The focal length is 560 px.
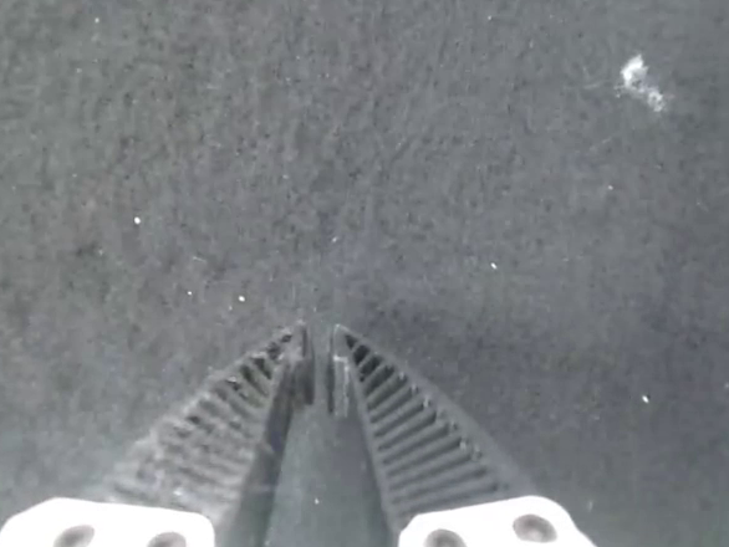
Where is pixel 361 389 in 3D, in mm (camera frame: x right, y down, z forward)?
(-1, 22, 105)

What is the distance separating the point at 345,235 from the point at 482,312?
3.7 centimetres

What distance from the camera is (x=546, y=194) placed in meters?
0.131

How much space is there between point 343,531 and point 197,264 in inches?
2.77

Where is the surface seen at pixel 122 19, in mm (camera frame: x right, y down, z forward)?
(-60, -63, 139)

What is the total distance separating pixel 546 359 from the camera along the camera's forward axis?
0.132m

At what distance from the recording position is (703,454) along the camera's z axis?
0.130 metres

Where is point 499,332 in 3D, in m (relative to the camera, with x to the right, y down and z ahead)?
(0.032, 0.014, 0.133)

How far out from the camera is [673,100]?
0.133 metres

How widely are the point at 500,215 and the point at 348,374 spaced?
0.173 ft

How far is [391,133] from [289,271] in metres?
0.041

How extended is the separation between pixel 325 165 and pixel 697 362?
0.319 ft

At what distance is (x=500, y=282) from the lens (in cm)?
13.1

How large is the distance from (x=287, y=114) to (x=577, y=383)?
93 millimetres

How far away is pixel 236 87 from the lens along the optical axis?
138 millimetres

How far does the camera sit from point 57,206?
13.8 cm

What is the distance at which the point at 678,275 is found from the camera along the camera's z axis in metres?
0.132

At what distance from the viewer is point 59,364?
0.447ft
